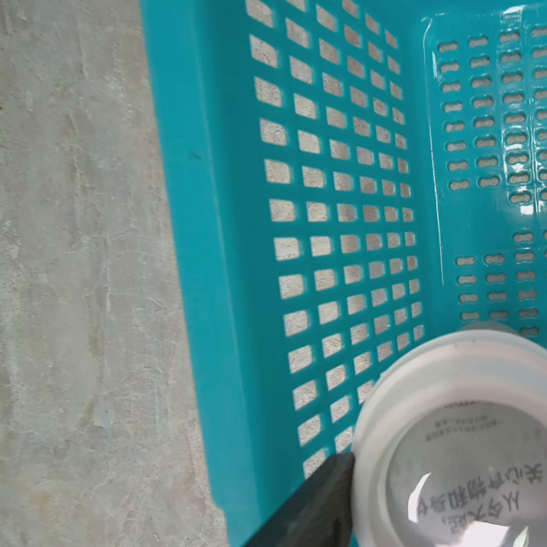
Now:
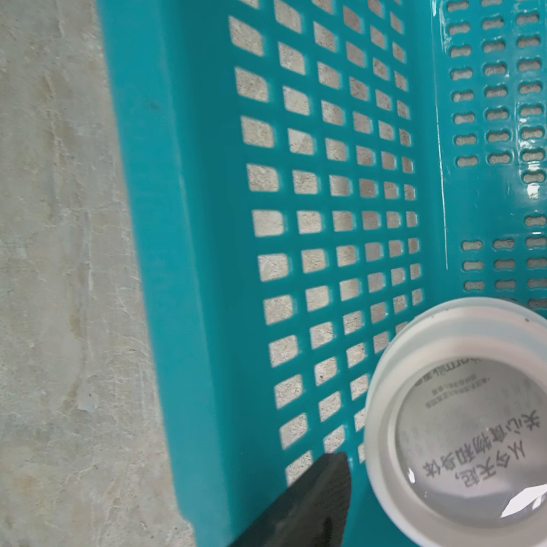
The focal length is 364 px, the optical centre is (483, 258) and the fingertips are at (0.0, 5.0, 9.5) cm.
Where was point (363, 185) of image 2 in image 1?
[366, 211]
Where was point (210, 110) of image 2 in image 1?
[241, 156]
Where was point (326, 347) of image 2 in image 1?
[336, 355]
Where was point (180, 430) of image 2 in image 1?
[217, 425]
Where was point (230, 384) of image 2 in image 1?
[257, 386]
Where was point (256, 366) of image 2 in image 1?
[278, 371]
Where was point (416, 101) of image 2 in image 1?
[412, 132]
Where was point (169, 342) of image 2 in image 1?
[206, 351]
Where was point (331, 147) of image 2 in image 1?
[338, 180]
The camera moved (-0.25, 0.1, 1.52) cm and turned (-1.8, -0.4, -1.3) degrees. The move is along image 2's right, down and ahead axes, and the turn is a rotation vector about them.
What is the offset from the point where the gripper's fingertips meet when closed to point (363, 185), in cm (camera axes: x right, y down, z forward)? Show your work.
Match in image 1: (366, 211)
Lens distortion: small, but non-square pixels can throw off triangulation
Depth by eye ≈ 13.2 cm
Right of the camera ≈ -4.3 cm
Down from the camera ≈ -2.5 cm
Offset = (right, down, depth) − fingertips = (-4.3, -2.5, 13.2) − (0.0, 5.0, 9.5) = (-4.3, -7.5, 3.7) cm
Between the fingers? no
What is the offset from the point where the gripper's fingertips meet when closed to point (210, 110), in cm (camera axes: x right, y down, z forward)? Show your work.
Match in image 1: (241, 156)
Lens distortion: small
Corrected for the turn = (241, 156) rotated by (1.8, 0.4, 1.3) degrees = (245, 139)
Parallax in x = 245 − 210 = 35 px
Pixels from centre = 245 − 483 = -238 px
Depth = (focal length × move right − pixels from centre × move ahead) ÷ parallax = (364 × (-0.25) − (-238) × 1.52) ÷ 35 = (-91 − (-361.76)) ÷ 35 = 270.76 ÷ 35 = 7.7 cm
Right of the camera = (x − centre x) × depth ÷ focal length = (210 − 483) × 7.7 ÷ 364 = -5.8 cm
Down from the camera = (y − centre y) × depth ÷ focal length = (110 − 258) × 7.7 ÷ 364 = -3.1 cm
Offset = (right, down, depth) − fingertips = (-5.8, -3.1, 7.7) − (0.0, 5.0, 9.5) = (-5.8, -8.1, -1.8) cm
Between the fingers? no
